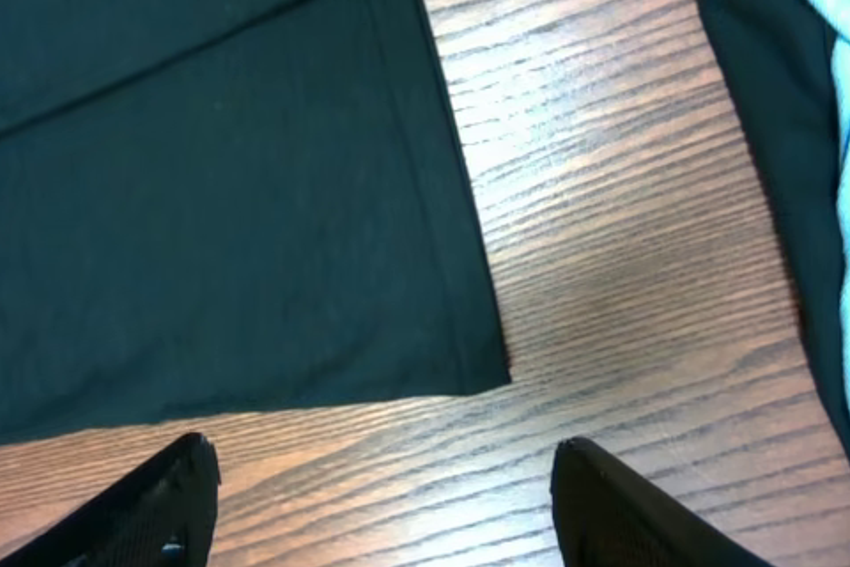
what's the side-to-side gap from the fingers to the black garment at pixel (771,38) With respect to the gripper tips, the lateral displacement of the black garment at pixel (771,38) is 126 millimeters to the right.
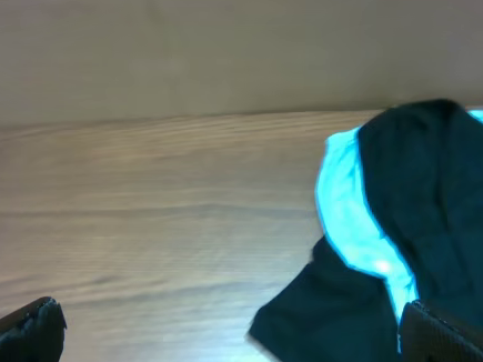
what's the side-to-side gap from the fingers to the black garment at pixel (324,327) With respect to the gripper tips, the lateral displacement of the black garment at pixel (324,327) is 96 millimeters to the right.
